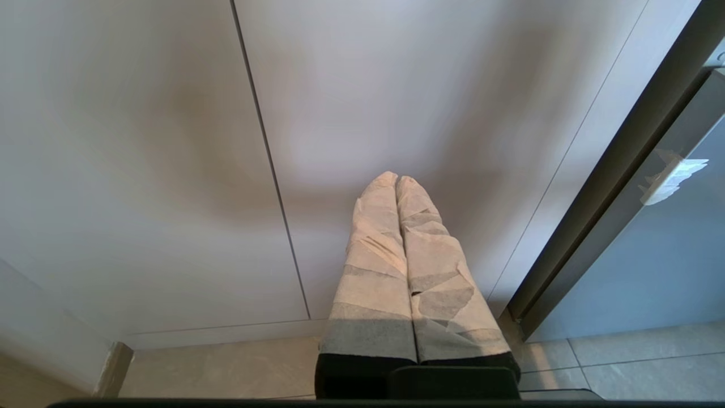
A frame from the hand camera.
### Quick check: how far is point (x=341, y=204) from point (x=681, y=136)? Give it in mm. Just the number.
488

### Depth of point (x=519, y=137) from the viewer? Give it in mm. Just the number.
538

### how far apart point (x=519, y=137) and point (x=648, y=246)
Give it in mm. Just the number.
363

### How far is point (x=476, y=175) from me, looking through this camera? Give it in mm. Just the number.
589

### Please report the distance between the lens and point (x=681, y=136). Give it in mm. Just the number.
497

### Depth reading at point (x=162, y=123)? Give it in mm. Just the number.
436

### What depth would a depth sensor at the camera report for point (x=341, y=204)? Give it in mm. Just the number.
596

### Guess how far point (x=648, y=246) is from the lens. Give it in mm. Just the number.
665

